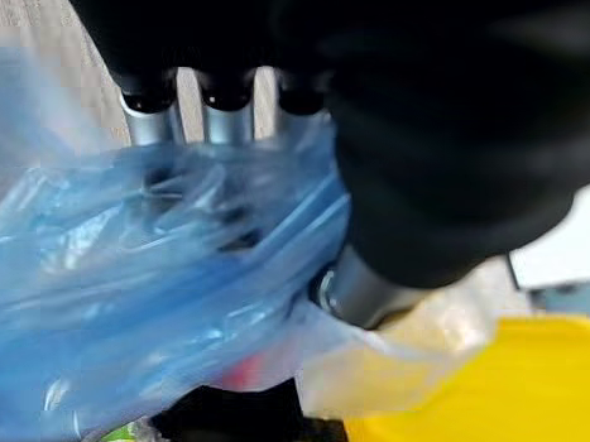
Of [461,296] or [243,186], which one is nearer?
[243,186]

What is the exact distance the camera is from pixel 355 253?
0.265 feet

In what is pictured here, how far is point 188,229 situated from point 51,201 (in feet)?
0.153

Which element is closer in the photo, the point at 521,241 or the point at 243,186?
the point at 521,241

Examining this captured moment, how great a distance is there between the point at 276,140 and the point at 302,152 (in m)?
0.010

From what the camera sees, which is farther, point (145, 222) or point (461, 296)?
point (461, 296)

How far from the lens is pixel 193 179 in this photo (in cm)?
11.7

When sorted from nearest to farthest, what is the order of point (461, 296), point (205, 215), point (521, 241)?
point (521, 241) → point (205, 215) → point (461, 296)

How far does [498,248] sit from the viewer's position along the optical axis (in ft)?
0.206

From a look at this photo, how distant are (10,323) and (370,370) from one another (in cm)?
12.7

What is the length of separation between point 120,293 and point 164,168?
0.129 ft

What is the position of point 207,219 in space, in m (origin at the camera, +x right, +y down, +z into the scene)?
(-0.026, 0.000, 0.115)

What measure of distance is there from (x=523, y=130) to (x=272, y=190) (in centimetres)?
7.5

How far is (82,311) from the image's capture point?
11.7 cm

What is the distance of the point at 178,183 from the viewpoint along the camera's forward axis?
4.63 inches

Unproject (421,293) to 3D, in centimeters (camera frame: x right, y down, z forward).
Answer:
(2.6, 1.5, 8.0)

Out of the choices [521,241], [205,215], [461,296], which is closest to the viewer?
[521,241]

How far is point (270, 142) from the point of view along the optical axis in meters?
0.123

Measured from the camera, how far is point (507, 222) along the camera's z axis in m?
0.058

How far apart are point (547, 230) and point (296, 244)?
0.063m

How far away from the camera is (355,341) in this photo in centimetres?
13.9

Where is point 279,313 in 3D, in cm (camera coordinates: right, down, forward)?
(-0.5, 2.8, 11.5)

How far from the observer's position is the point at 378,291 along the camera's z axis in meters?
0.084
